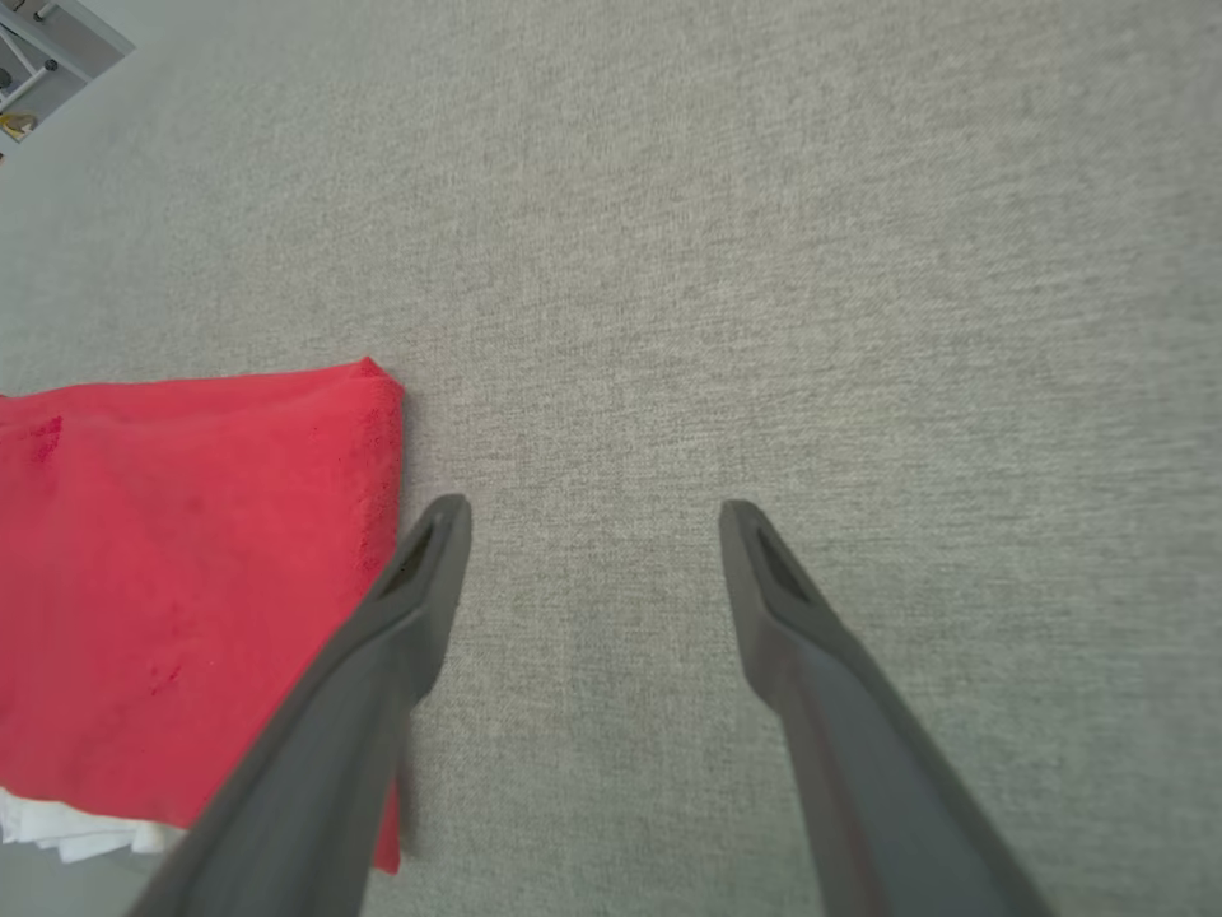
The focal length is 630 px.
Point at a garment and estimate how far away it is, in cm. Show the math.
Pixel: (145, 526)
Opposite edges: (137, 385), (171, 823)
Apparent size = √((171 − 137)² + (823 − 385)²) = 439 px
Actual size ≈ 14.1 cm
Depth = focal length × actual size / apparent size = 630 × 14.1 / 439 = 20.2 cm
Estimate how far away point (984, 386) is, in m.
0.121
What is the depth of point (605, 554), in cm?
15.1
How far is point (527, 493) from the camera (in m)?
0.164
